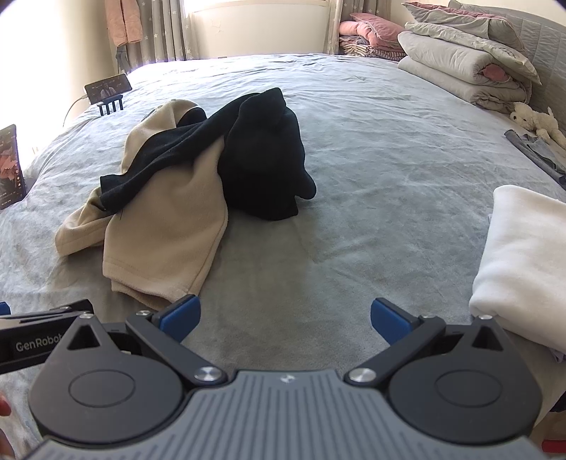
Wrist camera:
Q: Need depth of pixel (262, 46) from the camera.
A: 199.6 centimetres.
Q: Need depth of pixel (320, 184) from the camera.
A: 30.8 centimetres.
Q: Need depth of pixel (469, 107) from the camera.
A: 70.0 centimetres.
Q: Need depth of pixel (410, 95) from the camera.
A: 68.9 centimetres.
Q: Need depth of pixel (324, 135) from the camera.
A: 41.1 centimetres.
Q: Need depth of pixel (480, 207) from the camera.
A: 29.1 centimetres.
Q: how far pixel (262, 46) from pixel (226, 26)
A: 40.1 centimetres.
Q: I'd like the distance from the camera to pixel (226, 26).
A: 180.0 centimetres.
